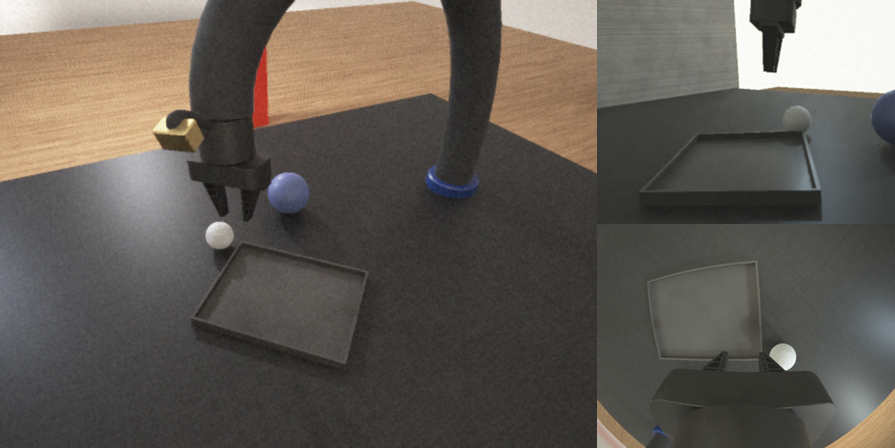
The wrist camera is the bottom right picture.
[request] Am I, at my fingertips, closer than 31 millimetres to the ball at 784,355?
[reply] no
